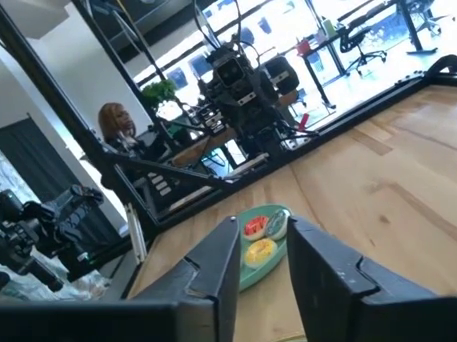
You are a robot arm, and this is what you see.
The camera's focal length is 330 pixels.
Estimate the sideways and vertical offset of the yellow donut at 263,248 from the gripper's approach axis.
Move 2.4 cm right and 19.1 cm down.
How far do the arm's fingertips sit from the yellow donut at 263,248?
The yellow donut at 263,248 is 35.1 cm away.
